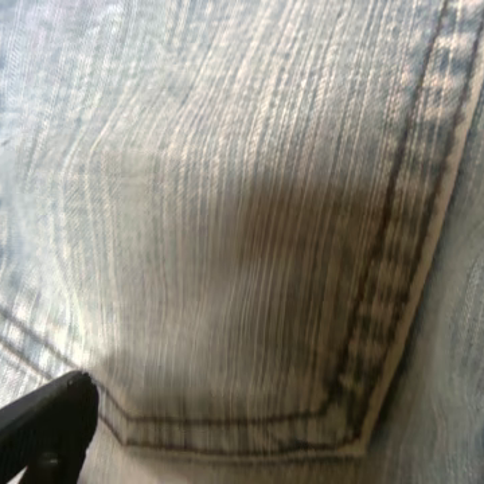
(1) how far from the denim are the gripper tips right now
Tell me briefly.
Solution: Close to 4.9 centimeters.
